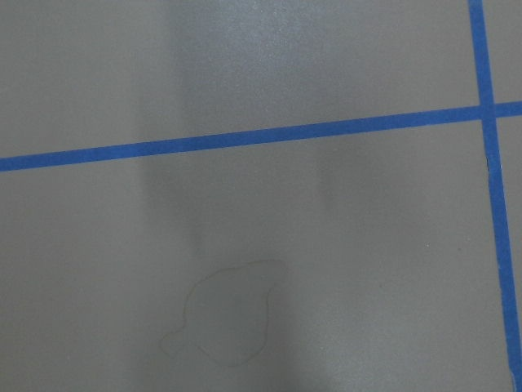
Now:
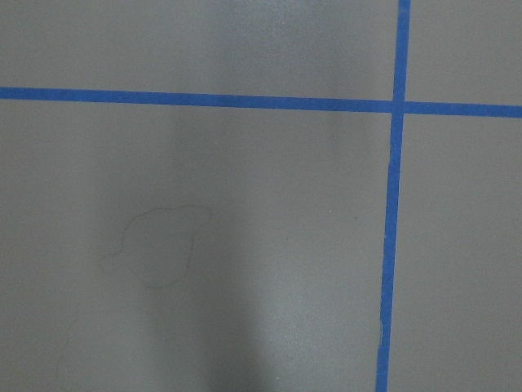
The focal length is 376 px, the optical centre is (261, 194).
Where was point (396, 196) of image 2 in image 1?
[504, 216]
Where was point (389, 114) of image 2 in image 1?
[479, 121]
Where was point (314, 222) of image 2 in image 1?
[410, 261]
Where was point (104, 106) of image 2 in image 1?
[146, 160]
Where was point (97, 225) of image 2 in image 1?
[152, 300]
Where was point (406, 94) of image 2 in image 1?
[495, 95]
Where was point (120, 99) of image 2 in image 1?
[162, 150]
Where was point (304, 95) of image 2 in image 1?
[375, 114]
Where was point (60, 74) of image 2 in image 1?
[92, 132]
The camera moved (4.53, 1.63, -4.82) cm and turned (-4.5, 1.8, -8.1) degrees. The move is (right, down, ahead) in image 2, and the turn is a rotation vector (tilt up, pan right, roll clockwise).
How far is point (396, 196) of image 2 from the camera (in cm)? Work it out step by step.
Same point in image 1: (504, 216)
Lens distortion: small
Corrected for the turn = (504, 216) rotated by (4.5, -1.8, 8.1) degrees = (483, 219)
Shift in x = 483 - 396 = 87 px
Pixels from centre = 483 - 261 = 222 px
Depth = (focal length × move right - pixels from centre × move ahead) / shift = (376 × 4.53 - 222 × (-4.82)) / 87 = (1703.28 - (-1070.04)) / 87 = 2773.32 / 87 = 31.9 cm
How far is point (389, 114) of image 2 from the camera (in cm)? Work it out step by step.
Same point in image 1: (479, 121)
Lens distortion: small
Corrected for the turn = (479, 121) rotated by (4.5, -1.8, 8.1) degrees = (477, 122)
Shift in x = 477 - 389 = 88 px
Pixels from centre = 477 - 261 = 216 px
Depth = (focal length × move right - pixels from centre × move ahead) / shift = (376 × 4.53 - 216 × (-4.82)) / 88 = (1703.28 - (-1041.12)) / 88 = 2744.4 / 88 = 31.2 cm
